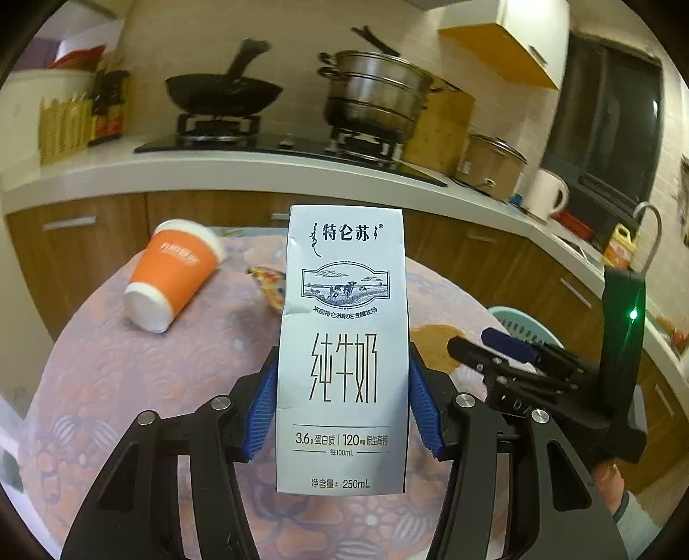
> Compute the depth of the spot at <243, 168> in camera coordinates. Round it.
36 centimetres.
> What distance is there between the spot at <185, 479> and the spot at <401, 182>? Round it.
54 centimetres.
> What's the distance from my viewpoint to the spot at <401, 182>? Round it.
48 centimetres.
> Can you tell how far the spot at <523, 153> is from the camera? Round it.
101 centimetres.
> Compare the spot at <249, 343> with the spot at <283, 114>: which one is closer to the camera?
The spot at <249, 343>.
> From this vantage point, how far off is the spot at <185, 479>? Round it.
10 centimetres.
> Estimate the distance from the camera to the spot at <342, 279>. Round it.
11 centimetres.
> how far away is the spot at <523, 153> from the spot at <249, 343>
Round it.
148 centimetres.
